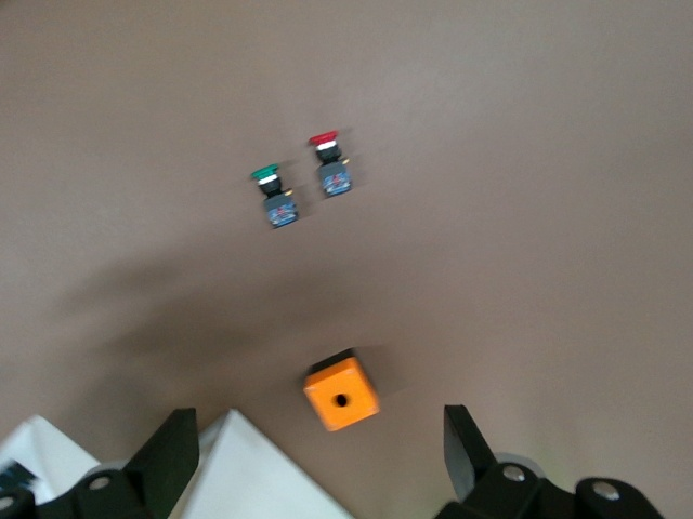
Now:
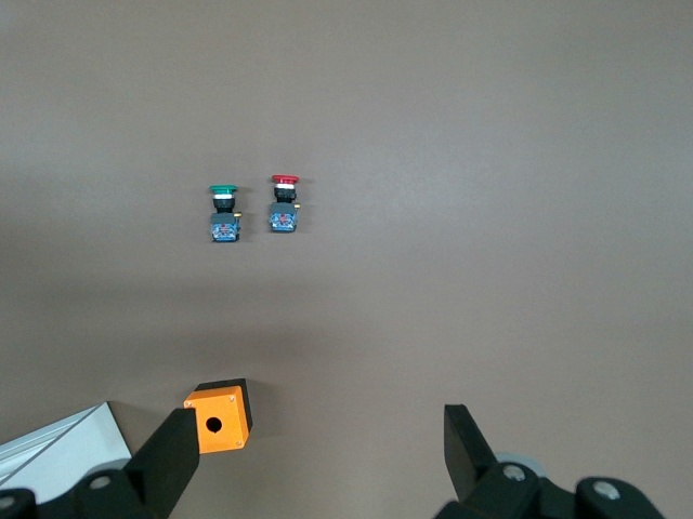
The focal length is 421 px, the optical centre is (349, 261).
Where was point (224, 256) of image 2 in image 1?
[290, 238]
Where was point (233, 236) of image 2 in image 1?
[292, 215]
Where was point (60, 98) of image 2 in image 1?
[72, 140]
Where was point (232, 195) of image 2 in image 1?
[276, 174]
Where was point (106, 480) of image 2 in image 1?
on the gripper
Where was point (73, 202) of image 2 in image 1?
[128, 238]
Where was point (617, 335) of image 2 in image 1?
out of view
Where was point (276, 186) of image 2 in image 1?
[317, 149]
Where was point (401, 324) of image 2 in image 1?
[491, 245]
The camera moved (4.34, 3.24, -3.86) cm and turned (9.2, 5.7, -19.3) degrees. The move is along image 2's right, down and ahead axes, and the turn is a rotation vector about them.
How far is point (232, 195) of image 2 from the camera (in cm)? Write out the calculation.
Same point in image 1: (276, 174)
Lens distortion: small
With the camera's turn undone = (276, 174) rotated by (-9.2, -5.7, 19.3) degrees = (257, 215)
Shift in x = 257 - 232 = 25 px
Pixels from centre = 257 - 349 = -92 px
Depth = (focal length × move right - pixels from centre × move ahead) / shift = (421 × 4.34 - (-92) × (-3.86)) / 25 = (1827.14 - 355.12) / 25 = 1472.02 / 25 = 58.9 cm
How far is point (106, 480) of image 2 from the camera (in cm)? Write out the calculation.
Same point in image 1: it moves with the camera, so can't triangulate
Depth ≈ 10.4 cm
